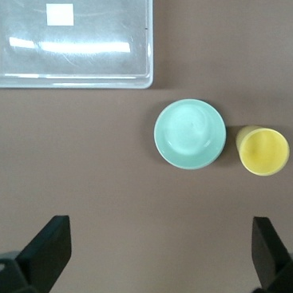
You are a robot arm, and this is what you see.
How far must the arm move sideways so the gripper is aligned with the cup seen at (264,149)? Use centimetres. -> 15.1 cm right
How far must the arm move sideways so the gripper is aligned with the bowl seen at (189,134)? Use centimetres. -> 2.6 cm right
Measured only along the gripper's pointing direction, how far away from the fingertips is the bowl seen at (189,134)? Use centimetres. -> 39.0 cm
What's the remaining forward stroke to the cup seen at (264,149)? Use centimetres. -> 35.6 cm
